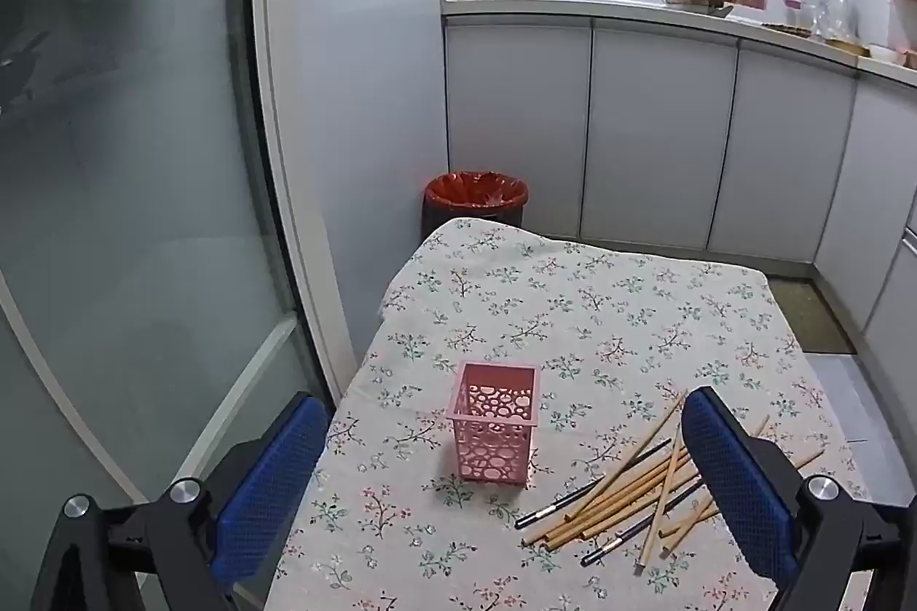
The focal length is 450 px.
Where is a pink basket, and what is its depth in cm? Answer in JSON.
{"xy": [494, 397], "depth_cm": 43.4}
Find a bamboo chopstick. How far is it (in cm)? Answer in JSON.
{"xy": [607, 479], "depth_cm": 39.8}
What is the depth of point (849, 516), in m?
0.051
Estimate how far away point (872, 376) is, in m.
0.848
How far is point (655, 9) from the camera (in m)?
0.943
